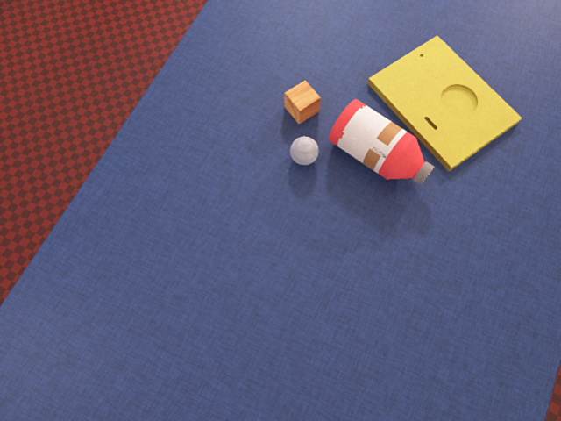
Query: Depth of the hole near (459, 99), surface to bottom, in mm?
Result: 5 millimeters.
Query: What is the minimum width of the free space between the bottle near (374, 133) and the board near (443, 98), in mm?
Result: 30 millimeters.
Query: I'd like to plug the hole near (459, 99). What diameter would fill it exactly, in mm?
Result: 54 millimeters.
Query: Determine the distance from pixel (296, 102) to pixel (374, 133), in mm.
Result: 125 millimeters.
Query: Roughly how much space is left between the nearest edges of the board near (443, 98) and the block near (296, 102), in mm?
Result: 91 millimeters.
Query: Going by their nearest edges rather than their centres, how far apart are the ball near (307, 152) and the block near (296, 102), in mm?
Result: 35 millimeters.
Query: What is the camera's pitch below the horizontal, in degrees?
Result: 69 deg.
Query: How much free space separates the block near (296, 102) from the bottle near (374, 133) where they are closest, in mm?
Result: 46 millimeters.
